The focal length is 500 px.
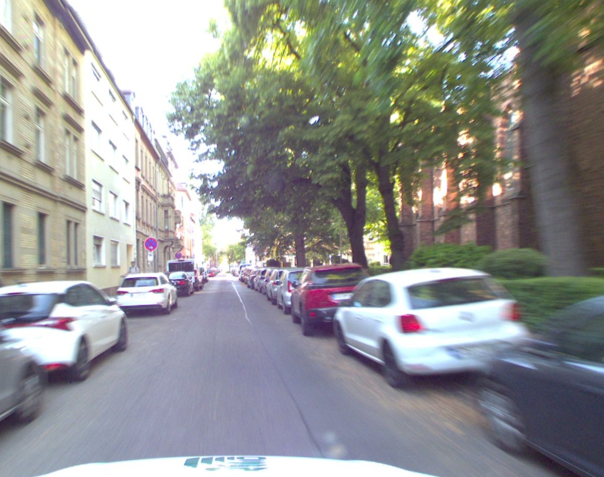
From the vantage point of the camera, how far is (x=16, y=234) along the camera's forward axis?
1429cm

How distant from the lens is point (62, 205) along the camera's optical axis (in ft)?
60.0

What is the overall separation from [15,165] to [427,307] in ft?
43.6

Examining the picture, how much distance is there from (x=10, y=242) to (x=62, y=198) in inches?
171

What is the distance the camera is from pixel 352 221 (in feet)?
91.2

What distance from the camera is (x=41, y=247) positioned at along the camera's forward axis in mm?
16568

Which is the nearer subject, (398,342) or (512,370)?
(512,370)

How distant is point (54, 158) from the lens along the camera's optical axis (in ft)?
58.7

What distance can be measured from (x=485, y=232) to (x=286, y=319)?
2495 centimetres

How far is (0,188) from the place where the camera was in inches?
519

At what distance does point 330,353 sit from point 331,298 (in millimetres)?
2100

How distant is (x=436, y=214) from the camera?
151 ft

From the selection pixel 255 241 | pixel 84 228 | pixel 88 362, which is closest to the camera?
pixel 88 362

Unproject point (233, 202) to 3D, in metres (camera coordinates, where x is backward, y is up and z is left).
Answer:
(-28.29, 2.00, 4.13)

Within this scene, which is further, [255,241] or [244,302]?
[255,241]

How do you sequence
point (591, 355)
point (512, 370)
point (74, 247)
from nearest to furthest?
1. point (591, 355)
2. point (512, 370)
3. point (74, 247)

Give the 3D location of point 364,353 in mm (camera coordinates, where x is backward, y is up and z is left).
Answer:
(-7870, -1747, -866)

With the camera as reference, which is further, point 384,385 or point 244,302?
point 244,302

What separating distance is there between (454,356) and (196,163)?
86.3 feet

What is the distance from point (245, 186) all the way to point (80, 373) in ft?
70.0

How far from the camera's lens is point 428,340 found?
6.39 metres

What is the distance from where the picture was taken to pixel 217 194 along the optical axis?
2937cm

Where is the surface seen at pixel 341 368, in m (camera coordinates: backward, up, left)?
(-7.79, -1.96, -0.52)
